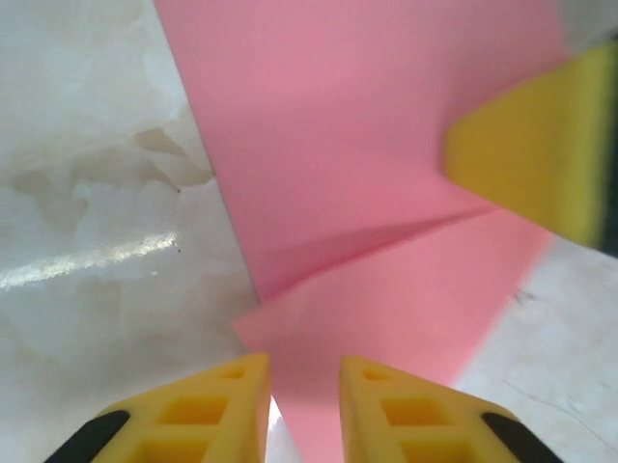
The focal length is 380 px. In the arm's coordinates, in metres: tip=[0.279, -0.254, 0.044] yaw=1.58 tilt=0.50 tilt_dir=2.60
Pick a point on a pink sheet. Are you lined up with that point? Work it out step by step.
Pink sheet: at (324, 100)
Where the gripper would land: (277, 333)
Offset right in the image ≈ 0.016 m
Offset up in the image ≈ 0.078 m
Image right, in the arm's axes = (cos(yaw), sin(yaw)) = (cos(1.58), sin(1.58)) = (-0.009, 1.000)
Image up, in the arm's axes = (-sin(yaw), cos(yaw)) = (-1.000, -0.009)
Move = offset right * image right + offset up * image up = 0.016 * (-0.009, 1.000) + 0.078 * (-1.000, -0.009) = (-0.078, 0.015) m
New position = tip + move = (0.279, -0.254) + (-0.078, 0.015) = (0.201, -0.239) m
Length of the move = sqrt((-0.078)^2 + 0.015^2) = 0.079 m
Lined up (within 0.02 m)? 0.079 >= 0.02, so no
